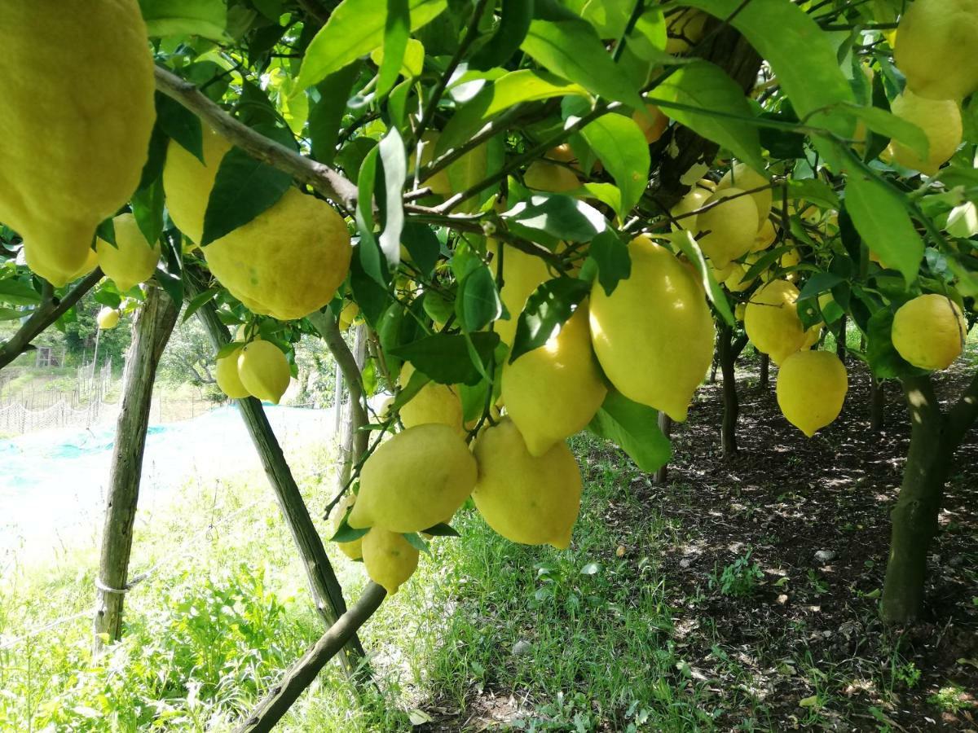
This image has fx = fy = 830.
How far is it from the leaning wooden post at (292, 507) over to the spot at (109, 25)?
Approximately 189.0 cm.

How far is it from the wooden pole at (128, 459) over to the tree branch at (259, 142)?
Approximately 221.7 cm.

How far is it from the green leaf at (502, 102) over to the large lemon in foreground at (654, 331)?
Approximately 18.1 cm.

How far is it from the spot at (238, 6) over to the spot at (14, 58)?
Approximately 49.2 cm.

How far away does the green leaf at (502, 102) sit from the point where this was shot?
Approximately 52.6 cm.

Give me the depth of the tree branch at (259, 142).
Approximately 46.9 cm.

